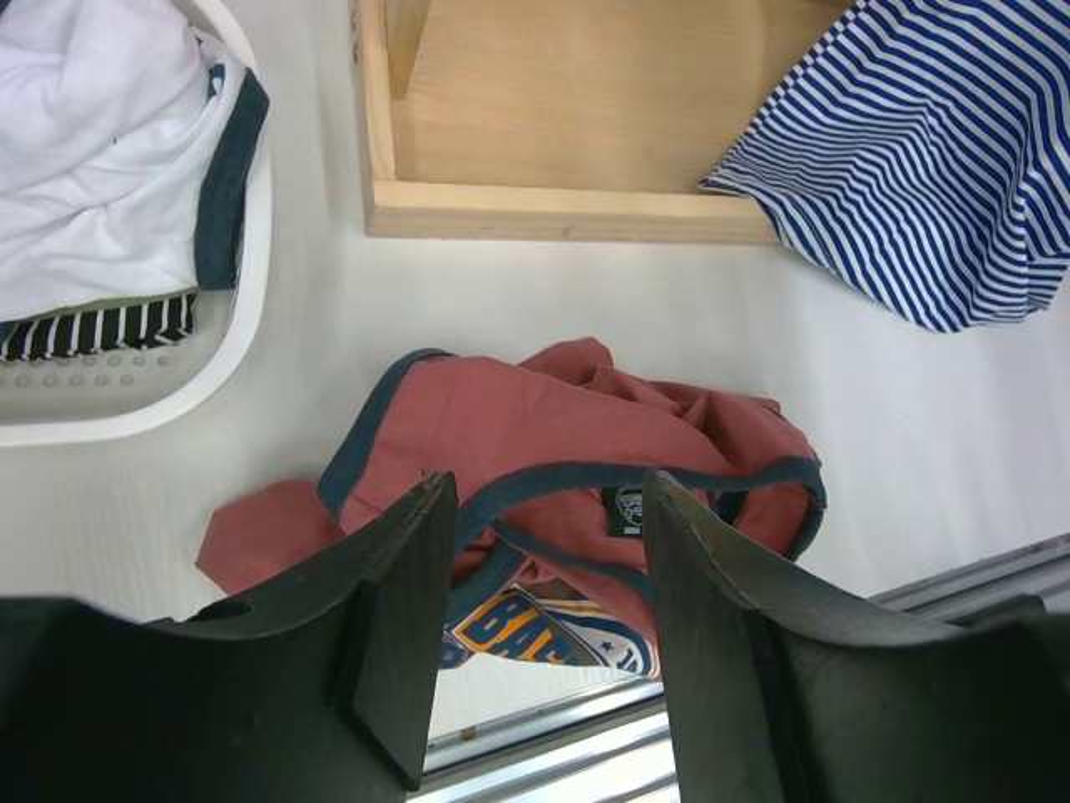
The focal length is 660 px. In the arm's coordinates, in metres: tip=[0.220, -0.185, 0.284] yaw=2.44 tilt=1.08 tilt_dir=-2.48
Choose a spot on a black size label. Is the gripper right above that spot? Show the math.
Black size label: pixel (622, 501)
Spot straight below the gripper: (395, 505)
Error right in the picture ~ 0.115 m
Error up in the picture ~ 0.002 m
Picture right, in the arm's axes = (cos(yaw), sin(yaw)) = (cos(2.44), sin(2.44)) = (-0.764, 0.645)
Picture up, in the arm's axes = (-sin(yaw), cos(yaw)) = (-0.645, -0.764)
Move = error right * picture right + error up * picture up = 0.115 * (-0.764, 0.645) + 0.002 * (-0.645, -0.764) = (-0.089, 0.073) m
Target = tip + move = (0.220, -0.185) + (-0.089, 0.073) = (0.131, -0.112) m
Length of the move = sqrt((-0.089)**2 + 0.073**2) = 0.115 m
Lined up (within 0.02 m)? 0.115 >= 0.02, so no
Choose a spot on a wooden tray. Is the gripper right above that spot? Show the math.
Wooden tray: pixel (525, 117)
Spot straight below the gripper: (395, 505)
Error right in the picture ~ 0.078 m
Error up in the picture ~ 0.269 m
Picture right, in the arm's axes = (cos(yaw), sin(yaw)) = (cos(2.44), sin(2.44)) = (-0.764, 0.645)
Picture up, in the arm's axes = (-sin(yaw), cos(yaw)) = (-0.645, -0.764)
Move = error right * picture right + error up * picture up = 0.078 * (-0.764, 0.645) + 0.269 * (-0.645, -0.764) = (-0.233, -0.155) m
Target = tip + move = (0.220, -0.185) + (-0.233, -0.155) = (-0.013, -0.340) m
Length of the move = sqrt((-0.233)**2 + (-0.155)**2) = 0.280 m
Lined up (within 0.02 m)? 0.280 >= 0.02, so no
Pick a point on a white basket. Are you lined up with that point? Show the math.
White basket: pixel (112, 393)
Spot straight below the gripper: (395, 505)
Error right in the picture ~ -0.156 m
Error up in the picture ~ 0.058 m
Picture right, in the arm's axes = (cos(yaw), sin(yaw)) = (cos(2.44), sin(2.44)) = (-0.764, 0.645)
Picture up, in the arm's axes = (-sin(yaw), cos(yaw)) = (-0.645, -0.764)
Move = error right * picture right + error up * picture up = -0.156 * (-0.764, 0.645) + 0.058 * (-0.645, -0.764) = (0.082, -0.145) m
Target = tip + move = (0.220, -0.185) + (0.082, -0.145) = (0.302, -0.330) m
Length of the move = sqrt(0.082**2 + (-0.145)**2) = 0.167 m
Lined up (within 0.02 m)? 0.167 >= 0.02, so no
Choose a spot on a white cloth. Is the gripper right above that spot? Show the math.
White cloth: pixel (117, 92)
Spot straight below the gripper: (395, 505)
Error right in the picture ~ -0.132 m
Error up in the picture ~ 0.156 m
Picture right, in the arm's axes = (cos(yaw), sin(yaw)) = (cos(2.44), sin(2.44)) = (-0.764, 0.645)
Picture up, in the arm's axes = (-sin(yaw), cos(yaw)) = (-0.645, -0.764)
Move = error right * picture right + error up * picture up = -0.132 * (-0.764, 0.645) + 0.156 * (-0.645, -0.764) = (0.000, -0.204) m
Target = tip + move = (0.220, -0.185) + (0.000, -0.204) = (0.220, -0.389) m
Length of the move = sqrt(0.000**2 + (-0.204)**2) = 0.204 m
Lined up (within 0.02 m)? 0.204 >= 0.02, so no
